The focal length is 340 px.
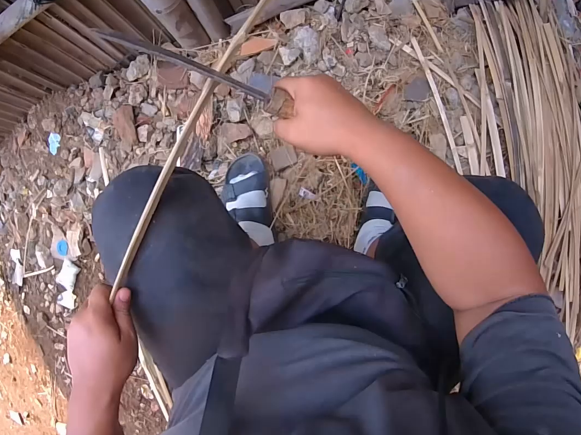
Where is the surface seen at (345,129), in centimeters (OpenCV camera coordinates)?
(5.6, -8.8, 32.8)

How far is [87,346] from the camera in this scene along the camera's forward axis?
0.934 ft

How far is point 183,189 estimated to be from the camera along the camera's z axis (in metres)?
0.392

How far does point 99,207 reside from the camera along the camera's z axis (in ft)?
1.216

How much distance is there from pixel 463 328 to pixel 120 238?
0.380 meters

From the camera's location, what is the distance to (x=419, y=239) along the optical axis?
32.3cm

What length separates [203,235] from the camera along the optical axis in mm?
395

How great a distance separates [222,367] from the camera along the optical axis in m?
0.258

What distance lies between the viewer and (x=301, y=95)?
0.341 metres

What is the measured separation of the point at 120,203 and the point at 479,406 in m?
0.414

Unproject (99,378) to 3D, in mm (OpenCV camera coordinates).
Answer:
(-192, 170, 279)

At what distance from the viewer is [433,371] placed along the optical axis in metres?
0.354

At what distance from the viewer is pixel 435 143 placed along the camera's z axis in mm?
730

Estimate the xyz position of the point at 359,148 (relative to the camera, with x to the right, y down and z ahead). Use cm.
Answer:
(6.9, -6.7, 32.4)
